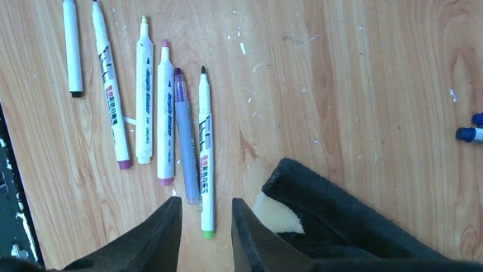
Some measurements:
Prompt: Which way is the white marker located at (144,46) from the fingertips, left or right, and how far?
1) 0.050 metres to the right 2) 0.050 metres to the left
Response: 2)

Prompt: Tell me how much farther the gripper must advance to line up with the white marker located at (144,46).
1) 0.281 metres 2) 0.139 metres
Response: 2)

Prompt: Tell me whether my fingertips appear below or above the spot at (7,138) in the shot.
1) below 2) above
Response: 1)

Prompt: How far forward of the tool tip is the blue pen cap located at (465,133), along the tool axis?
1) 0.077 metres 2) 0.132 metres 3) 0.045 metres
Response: 1)

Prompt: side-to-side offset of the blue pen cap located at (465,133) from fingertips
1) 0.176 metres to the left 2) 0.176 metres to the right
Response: 2)

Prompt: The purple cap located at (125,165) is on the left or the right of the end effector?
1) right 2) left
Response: 2)

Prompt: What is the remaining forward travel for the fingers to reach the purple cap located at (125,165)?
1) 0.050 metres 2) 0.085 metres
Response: 2)

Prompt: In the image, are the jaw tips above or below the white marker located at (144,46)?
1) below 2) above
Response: 1)

